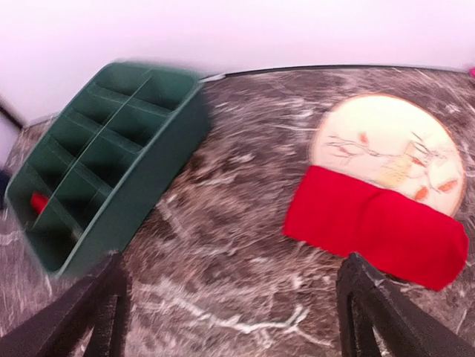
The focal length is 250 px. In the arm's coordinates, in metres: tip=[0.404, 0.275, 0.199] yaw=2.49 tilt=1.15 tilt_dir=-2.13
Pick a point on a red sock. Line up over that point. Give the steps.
Red sock: pixel (338, 213)
Going straight down, the gripper lands at: (269, 300)
Offset right in the image ≈ 0.074 m
Offset up in the image ≈ 0.074 m
Image right, in the arm's axes = (cos(yaw), sin(yaw)) = (cos(2.49), sin(2.49)) = (-0.795, 0.606)
Image up, in the arm's axes = (-sin(yaw), cos(yaw)) = (-0.606, -0.795)
Move = offset right · image right + offset up · image up = 0.074 · (-0.795, 0.606) + 0.074 · (-0.606, -0.795) = (-0.104, -0.014) m
Target = tip + move = (0.404, 0.275) + (-0.104, -0.014) = (0.300, 0.261) m
Distance to move = √((-0.104)² + (-0.014)²) = 0.105 m
Lined up already (within 0.02 m)? 0.105 ≥ 0.02, so no
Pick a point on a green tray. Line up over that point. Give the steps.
Green tray: pixel (113, 152)
Going straight down, the gripper lands at: (269, 300)
Offset right in the image ≈ -0.214 m
Offset up in the image ≈ 0.194 m
Image right, in the arm's axes = (cos(yaw), sin(yaw)) = (cos(2.49), sin(2.49)) = (-0.795, 0.606)
Image up, in the arm's axes = (-sin(yaw), cos(yaw)) = (-0.606, -0.795)
Move = offset right · image right + offset up · image up = -0.214 · (-0.795, 0.606) + 0.194 · (-0.606, -0.795) = (0.053, -0.284) m
Target = tip + move = (0.404, 0.275) + (0.053, -0.284) = (0.457, -0.009) m
Distance to move = √(0.053² + (-0.284)²) = 0.289 m
Lined up already (within 0.02 m)? 0.289 ≥ 0.02, so no
